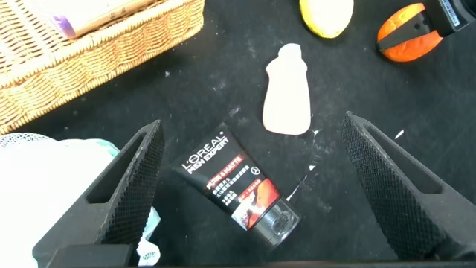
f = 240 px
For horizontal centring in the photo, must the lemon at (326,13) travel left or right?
left
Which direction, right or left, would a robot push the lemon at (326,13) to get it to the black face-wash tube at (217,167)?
left
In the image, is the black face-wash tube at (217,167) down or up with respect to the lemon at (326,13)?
down
